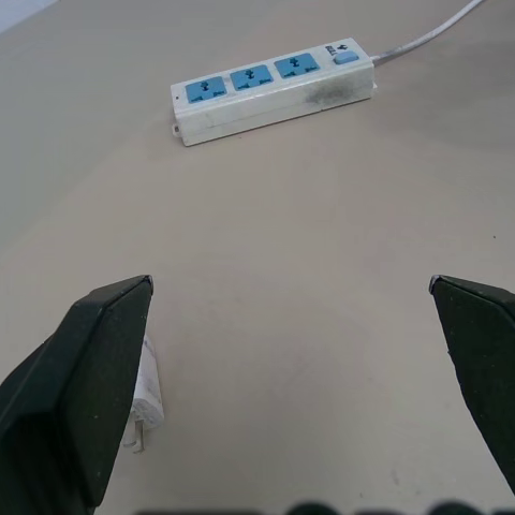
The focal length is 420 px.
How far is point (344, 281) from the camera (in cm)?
25.4
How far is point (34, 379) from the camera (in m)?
0.06
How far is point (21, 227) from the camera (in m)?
0.33
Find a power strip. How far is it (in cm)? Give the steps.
Location: (315, 79)
Edge pixels: (175, 116), (372, 64)
Span in pixels = sqrt((372 - 175)^2 + (116 - 64)^2) = 204 px
True span ≈ 16.8 cm
Depth = focal length * true span / span in pixels = 420 * 16.8 / 204 = 34.6 cm
